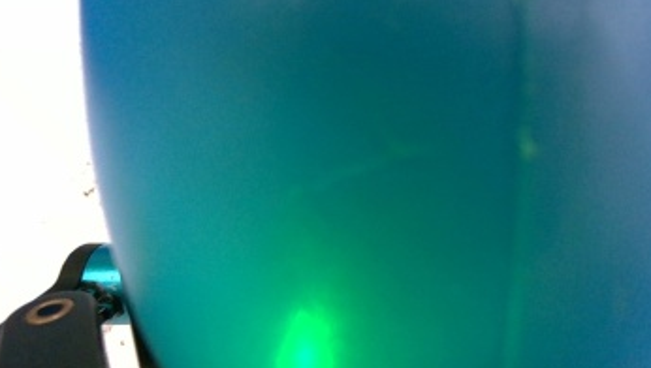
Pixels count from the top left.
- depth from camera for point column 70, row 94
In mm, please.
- 232 millimeters
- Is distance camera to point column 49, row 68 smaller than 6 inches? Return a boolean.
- false
